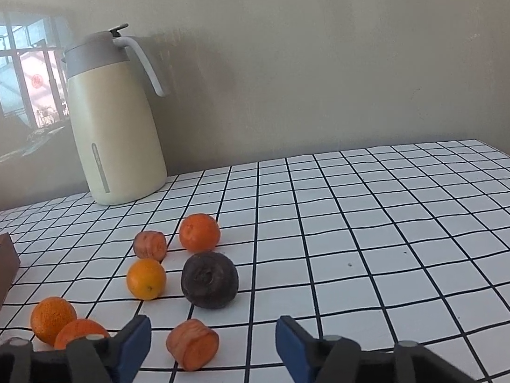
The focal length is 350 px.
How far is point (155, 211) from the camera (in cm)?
47.4
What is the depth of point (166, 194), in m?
0.525
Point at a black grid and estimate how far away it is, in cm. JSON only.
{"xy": [449, 246], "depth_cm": 25.7}
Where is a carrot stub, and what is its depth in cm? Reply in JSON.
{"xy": [192, 343], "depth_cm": 19.9}
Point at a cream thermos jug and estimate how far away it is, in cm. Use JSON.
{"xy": [114, 130], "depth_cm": 48.3}
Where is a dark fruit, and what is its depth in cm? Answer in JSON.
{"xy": [210, 274], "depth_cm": 25.5}
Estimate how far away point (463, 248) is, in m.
0.249
